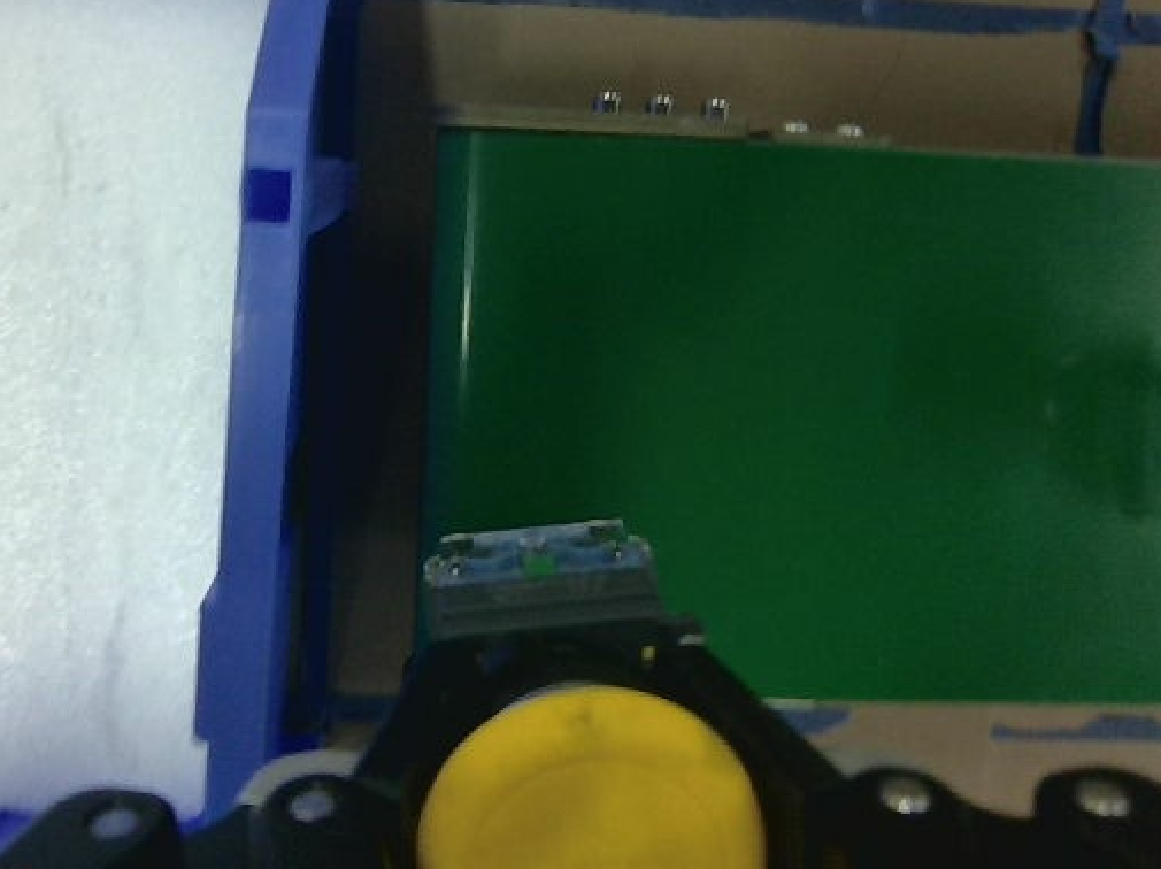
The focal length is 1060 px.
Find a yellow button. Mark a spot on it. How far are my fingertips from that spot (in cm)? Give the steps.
Where the fingertips would meet: at (562, 702), depth ≈ 16.0 cm
Yellow button: at (589, 775), depth ≈ 11.8 cm
Ahead = object depth - fingertip depth = 11.8 - 16.0 = -4.2 cm
Right of the fingertips ≈ 0.0 cm
Down from the fingertips ≈ -0.7 cm
Distance = √(ahead² + right² + down²) = √((-4.2)² + 0.0² + (-0.7)²) = 4.3 cm
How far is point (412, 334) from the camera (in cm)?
33.8
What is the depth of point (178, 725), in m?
0.322
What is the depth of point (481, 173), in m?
0.269
